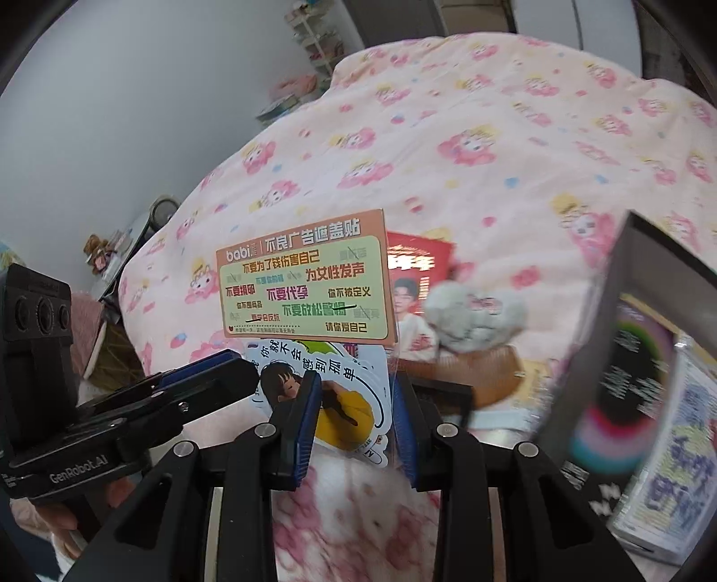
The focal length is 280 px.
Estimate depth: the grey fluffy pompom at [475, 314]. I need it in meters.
0.213 meters
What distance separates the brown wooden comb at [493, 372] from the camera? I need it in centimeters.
20.4 centimeters
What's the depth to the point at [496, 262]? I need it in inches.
10.1 inches
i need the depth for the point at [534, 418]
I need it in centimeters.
16.9 centimeters
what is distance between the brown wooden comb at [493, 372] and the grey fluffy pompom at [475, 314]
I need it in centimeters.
5.1 centimeters
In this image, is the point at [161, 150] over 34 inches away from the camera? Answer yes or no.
yes
